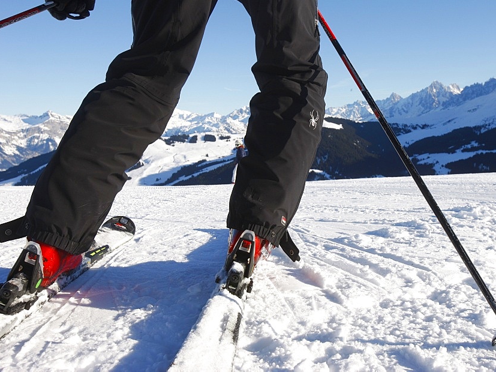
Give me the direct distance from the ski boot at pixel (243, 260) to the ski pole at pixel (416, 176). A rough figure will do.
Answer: about 490 mm
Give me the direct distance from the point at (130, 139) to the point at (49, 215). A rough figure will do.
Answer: about 239 mm
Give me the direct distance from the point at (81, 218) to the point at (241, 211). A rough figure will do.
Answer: about 358 mm
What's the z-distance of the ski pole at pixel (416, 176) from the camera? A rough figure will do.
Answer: about 1189 mm
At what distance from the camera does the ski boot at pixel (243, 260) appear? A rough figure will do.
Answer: about 1080 mm
